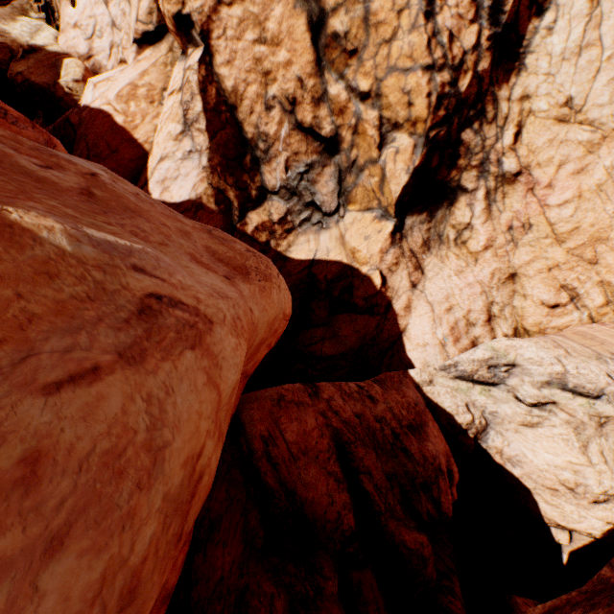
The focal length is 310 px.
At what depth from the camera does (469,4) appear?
11203 millimetres

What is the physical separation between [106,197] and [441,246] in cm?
1452

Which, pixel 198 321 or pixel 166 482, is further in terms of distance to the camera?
pixel 198 321

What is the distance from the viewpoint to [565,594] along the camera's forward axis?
4219 mm

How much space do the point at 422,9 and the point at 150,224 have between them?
12996 millimetres

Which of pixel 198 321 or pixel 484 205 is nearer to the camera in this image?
pixel 198 321

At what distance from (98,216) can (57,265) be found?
1561 millimetres

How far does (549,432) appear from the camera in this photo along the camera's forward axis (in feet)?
34.3

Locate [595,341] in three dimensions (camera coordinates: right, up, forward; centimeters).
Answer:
(1047, -124, 1115)

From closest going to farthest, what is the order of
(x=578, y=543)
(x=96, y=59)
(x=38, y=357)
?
(x=38, y=357) → (x=578, y=543) → (x=96, y=59)

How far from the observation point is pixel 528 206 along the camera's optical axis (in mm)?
13477

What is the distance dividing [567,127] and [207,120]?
52.3 ft

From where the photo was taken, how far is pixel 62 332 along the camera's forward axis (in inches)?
76.2

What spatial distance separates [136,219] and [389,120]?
484 inches

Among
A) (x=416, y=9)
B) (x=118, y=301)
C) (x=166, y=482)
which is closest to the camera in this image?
(x=166, y=482)

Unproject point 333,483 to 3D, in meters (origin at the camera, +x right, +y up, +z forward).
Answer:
(0.65, -4.37, 7.61)

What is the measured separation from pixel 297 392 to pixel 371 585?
5.06 metres

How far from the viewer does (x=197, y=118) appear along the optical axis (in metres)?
14.7

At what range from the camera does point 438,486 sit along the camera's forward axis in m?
8.66

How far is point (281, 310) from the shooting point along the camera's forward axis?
8.32m

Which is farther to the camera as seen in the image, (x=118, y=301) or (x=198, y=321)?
(x=198, y=321)

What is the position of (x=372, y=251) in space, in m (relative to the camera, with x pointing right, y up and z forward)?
(3.06, 2.57, 14.31)

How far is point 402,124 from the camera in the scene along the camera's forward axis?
1270cm
